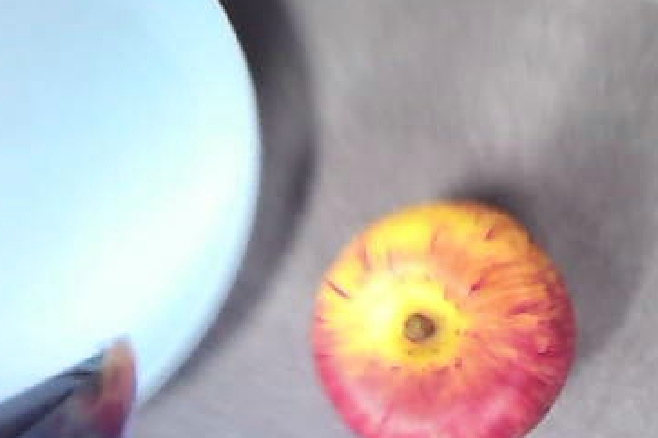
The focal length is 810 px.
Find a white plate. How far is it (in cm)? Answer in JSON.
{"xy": [48, 120], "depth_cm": 29.2}
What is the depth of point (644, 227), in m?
0.26
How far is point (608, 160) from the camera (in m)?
0.26
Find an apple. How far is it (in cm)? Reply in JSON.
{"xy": [446, 330], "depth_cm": 20.5}
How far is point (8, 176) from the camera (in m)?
0.29
